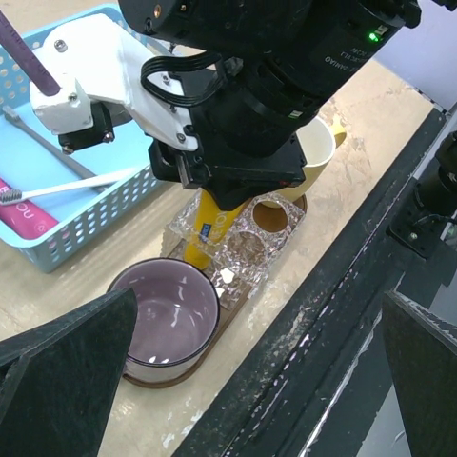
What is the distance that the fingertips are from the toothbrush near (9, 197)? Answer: 0.372 metres
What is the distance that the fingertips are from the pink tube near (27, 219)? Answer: 0.364 metres
